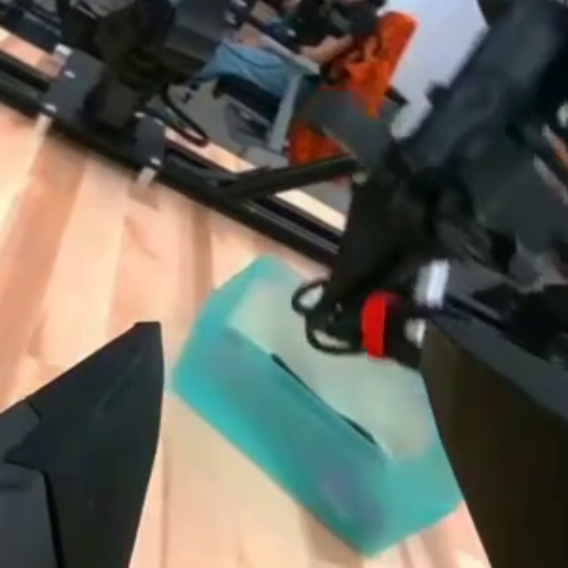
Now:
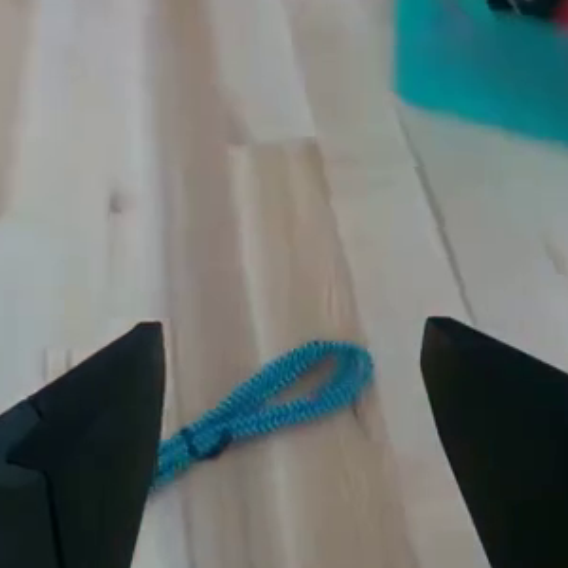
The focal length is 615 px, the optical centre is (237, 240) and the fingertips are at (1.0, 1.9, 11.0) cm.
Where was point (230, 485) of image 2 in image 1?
out of view
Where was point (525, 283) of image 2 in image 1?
out of view
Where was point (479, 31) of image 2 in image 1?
[243, 369]
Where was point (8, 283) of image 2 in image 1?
out of view
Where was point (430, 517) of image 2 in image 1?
out of view
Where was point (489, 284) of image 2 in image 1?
[186, 563]
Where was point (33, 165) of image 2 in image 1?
out of view
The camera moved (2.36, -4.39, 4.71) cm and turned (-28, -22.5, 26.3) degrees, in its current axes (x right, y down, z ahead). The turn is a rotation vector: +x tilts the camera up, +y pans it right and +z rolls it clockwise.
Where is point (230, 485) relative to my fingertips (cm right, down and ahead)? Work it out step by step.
In image 1: out of view, so can't triangulate
Estimated depth ≈ 22.2 cm
Right of the camera = (x - centre x) × depth / focal length = (230 - 237) × 22.2 / 615 = -0.3 cm
Down from the camera = (y - centre y) × depth / focal length = (485 - 240) × 22.2 / 615 = 8.8 cm
From the fingertips = (right, down, depth) - fingertips = (-0.3, 8.8, 22.2) - (1.0, 1.9, 11.0) = (-1.3, 6.9, 11.2) cm
Between the fingers? no
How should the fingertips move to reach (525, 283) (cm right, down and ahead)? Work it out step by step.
In image 1: out of view, so can't triangulate
Estimated depth ≈ 26.1 cm
Right of the camera = (x - centre x) × depth / focal length = (525 - 237) × 26.1 / 615 = 12.2 cm
Down from the camera = (y - centre y) × depth / focal length = (283 - 240) × 26.1 / 615 = 1.8 cm
From the fingertips = (right, down, depth) - fingertips = (12.2, 1.8, 26.1) - (1.0, 1.9, 11.0) = (11.2, -0.1, 15.1) cm
Between the fingers? no
